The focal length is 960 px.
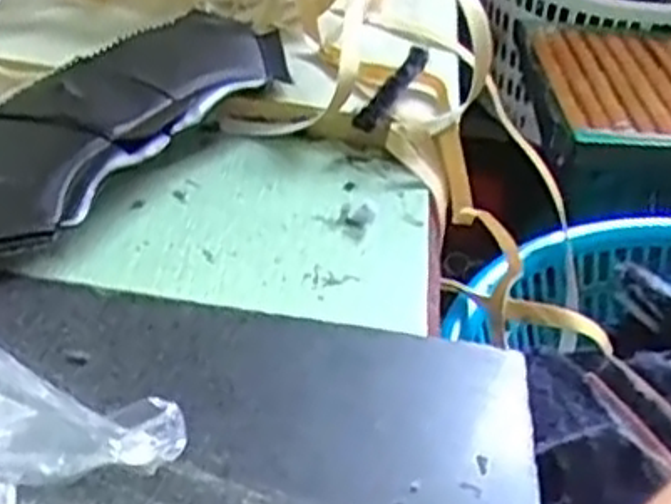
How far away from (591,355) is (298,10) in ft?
0.992

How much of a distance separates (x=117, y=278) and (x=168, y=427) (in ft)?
0.706

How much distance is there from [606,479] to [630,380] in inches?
3.76

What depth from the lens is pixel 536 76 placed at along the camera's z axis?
1.220 m

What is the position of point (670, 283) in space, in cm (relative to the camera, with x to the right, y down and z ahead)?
(25.0, 2.4, 71.7)

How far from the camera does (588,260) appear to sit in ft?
2.396

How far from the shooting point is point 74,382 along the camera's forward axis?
0.390m

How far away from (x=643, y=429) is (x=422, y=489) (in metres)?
0.223

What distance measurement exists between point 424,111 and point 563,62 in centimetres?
67.4

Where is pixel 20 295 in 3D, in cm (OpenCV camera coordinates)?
(-14.2, 2.0, 43.1)

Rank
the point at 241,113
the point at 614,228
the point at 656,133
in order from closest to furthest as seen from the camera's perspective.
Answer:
1. the point at 241,113
2. the point at 614,228
3. the point at 656,133

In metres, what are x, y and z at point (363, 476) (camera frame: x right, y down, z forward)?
(0.011, 0.086, 0.365)

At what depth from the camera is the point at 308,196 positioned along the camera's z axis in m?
0.559

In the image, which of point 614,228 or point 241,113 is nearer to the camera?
point 241,113

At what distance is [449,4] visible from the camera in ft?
2.175

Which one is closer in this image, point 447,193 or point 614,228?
point 447,193

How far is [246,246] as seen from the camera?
0.513 meters

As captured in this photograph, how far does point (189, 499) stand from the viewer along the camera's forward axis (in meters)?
0.350

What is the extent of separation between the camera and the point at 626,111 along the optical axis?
1160mm

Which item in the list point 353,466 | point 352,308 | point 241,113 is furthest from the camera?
point 241,113

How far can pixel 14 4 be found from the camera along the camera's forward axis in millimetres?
645

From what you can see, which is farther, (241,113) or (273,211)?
(241,113)

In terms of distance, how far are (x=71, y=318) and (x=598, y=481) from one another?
0.903 ft
